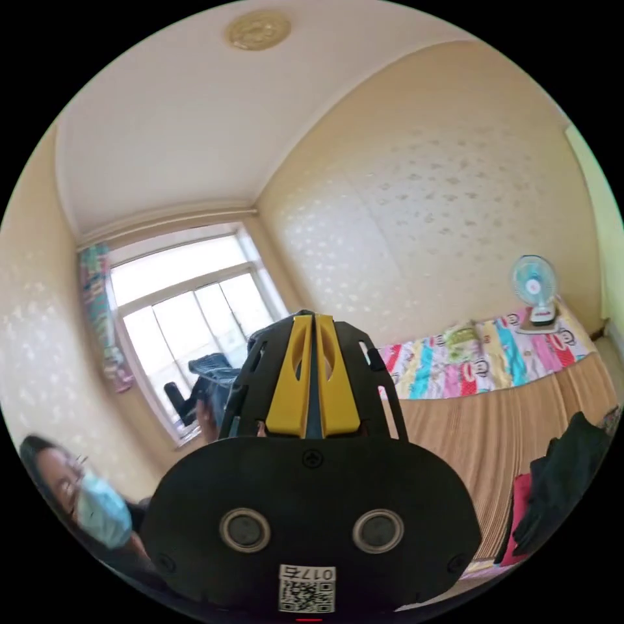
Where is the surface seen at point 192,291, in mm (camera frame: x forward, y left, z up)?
(1826, 1369, 324)

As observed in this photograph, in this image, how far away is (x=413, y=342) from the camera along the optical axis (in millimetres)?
1612

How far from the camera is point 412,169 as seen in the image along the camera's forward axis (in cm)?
103.0

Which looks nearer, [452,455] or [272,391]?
[272,391]

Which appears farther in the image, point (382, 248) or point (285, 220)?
point (285, 220)

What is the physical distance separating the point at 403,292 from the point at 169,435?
252.0 cm

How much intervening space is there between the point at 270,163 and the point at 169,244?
5.170ft

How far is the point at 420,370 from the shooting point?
1.212 metres

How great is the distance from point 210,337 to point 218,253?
1.134 meters

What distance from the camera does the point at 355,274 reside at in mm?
1799

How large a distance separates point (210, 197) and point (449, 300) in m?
2.828

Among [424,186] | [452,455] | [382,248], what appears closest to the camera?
[452,455]

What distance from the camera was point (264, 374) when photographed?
0.253ft

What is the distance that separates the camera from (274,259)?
2.380m

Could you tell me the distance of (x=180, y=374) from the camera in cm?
151.8

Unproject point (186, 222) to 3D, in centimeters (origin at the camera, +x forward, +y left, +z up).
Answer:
(166.5, 145.3, 112.8)

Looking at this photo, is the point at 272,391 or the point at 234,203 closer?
the point at 272,391

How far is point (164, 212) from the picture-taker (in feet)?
4.794

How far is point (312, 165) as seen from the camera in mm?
1534

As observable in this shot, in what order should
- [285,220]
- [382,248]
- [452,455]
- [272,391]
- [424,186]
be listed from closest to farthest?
[272,391] → [452,455] → [424,186] → [382,248] → [285,220]

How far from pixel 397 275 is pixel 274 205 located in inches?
68.49

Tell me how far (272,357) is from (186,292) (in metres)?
2.225

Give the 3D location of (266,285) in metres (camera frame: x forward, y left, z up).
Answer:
(2.360, 0.598, 0.461)
